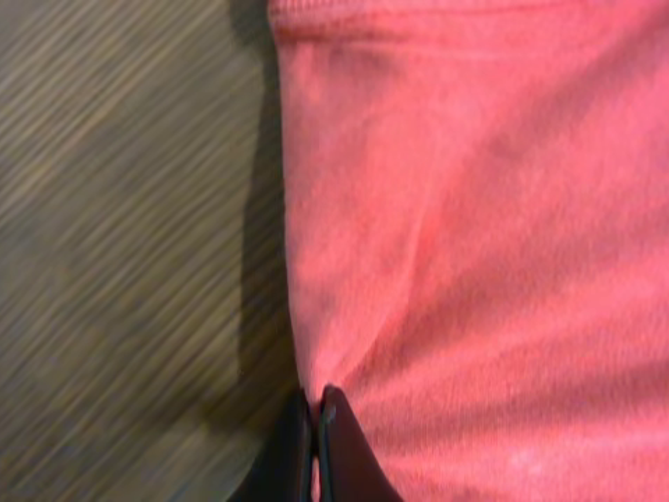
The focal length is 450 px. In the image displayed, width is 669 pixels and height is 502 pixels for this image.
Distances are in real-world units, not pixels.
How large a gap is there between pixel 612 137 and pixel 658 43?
2.6 centimetres

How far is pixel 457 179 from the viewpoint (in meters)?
0.106

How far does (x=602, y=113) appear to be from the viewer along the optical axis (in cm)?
10.7

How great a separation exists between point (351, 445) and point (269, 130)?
0.075 meters

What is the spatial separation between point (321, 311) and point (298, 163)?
0.034m

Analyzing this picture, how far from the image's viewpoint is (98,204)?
0.354ft

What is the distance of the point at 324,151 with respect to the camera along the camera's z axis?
4.11 inches

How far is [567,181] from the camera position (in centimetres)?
10.6

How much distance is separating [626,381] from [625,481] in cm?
2.3

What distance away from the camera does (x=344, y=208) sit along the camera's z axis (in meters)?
0.103

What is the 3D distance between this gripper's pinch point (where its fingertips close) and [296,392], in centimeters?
0.9

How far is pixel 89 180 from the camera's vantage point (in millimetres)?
108

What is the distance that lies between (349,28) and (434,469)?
10.3 cm

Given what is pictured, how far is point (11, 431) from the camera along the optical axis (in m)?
0.103

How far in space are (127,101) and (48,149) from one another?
0.023 m

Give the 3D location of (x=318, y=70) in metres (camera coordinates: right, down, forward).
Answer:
(-0.004, -0.043, 0.108)

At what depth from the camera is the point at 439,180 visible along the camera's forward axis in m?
0.106

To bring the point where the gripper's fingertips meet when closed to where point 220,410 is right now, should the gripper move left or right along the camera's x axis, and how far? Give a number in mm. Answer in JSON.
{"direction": "left", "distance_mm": 23}

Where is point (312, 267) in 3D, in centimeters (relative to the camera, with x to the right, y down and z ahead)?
(-0.5, 0.4, 10.1)

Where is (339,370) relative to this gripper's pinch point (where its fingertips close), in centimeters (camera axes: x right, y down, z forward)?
(0.5, -0.8, 0.4)

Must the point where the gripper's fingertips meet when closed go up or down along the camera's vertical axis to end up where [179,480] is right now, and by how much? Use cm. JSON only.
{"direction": "down", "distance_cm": 1.9}

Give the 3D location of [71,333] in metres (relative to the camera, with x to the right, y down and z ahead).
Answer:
(-0.063, 0.020, 0.105)
